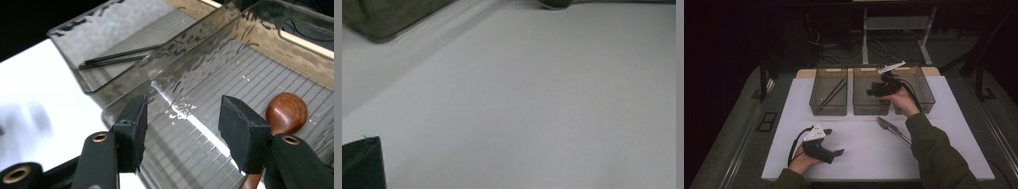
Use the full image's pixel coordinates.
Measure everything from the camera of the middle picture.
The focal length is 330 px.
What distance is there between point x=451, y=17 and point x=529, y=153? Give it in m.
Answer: 0.133m.
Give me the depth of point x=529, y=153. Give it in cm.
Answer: 16.7cm.
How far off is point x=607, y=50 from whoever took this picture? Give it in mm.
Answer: 238mm.
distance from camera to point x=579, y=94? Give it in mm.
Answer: 202mm.
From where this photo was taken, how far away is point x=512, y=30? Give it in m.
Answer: 0.246m.
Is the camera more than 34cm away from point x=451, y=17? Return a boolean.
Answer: False
